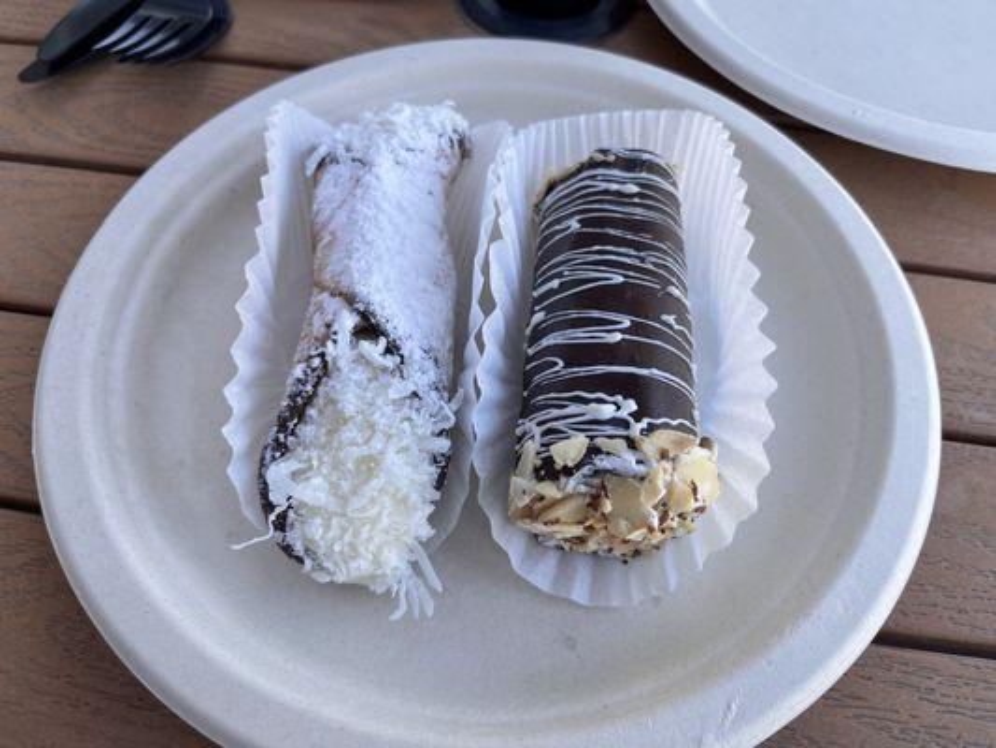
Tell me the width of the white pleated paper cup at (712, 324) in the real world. I'd put it at 7.0 cm.
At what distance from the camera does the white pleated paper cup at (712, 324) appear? The depth is 34.0 cm.
